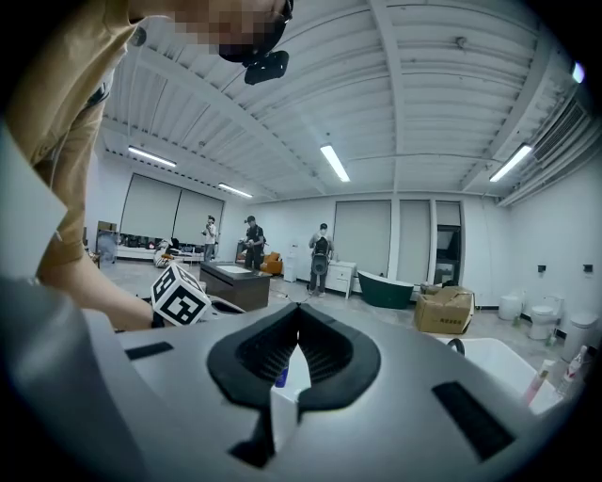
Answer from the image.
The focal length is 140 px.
The estimated depth of the spot at column 335, row 210 from the camera is 4.03 m.
From the spot at column 342, row 179 to the spot at column 404, row 280 it is 2.77 m.
The estimated depth of the spot at column 346, row 212 from the camera is 3.89 m.
